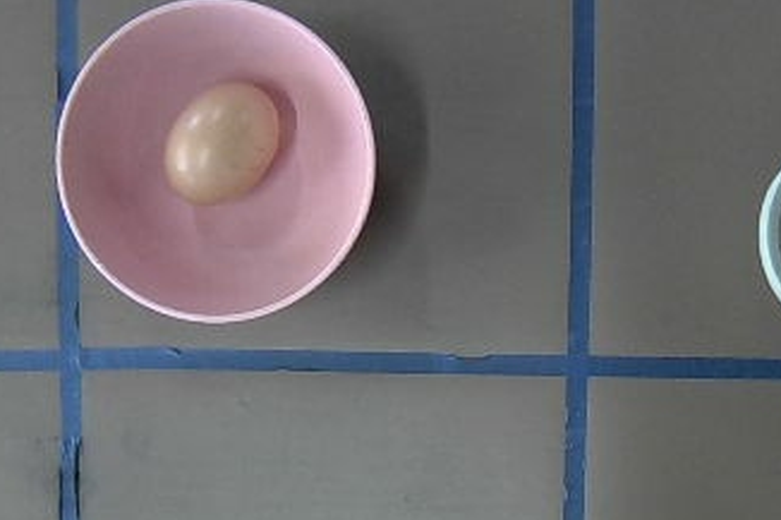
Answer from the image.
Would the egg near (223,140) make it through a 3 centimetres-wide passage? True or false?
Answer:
False
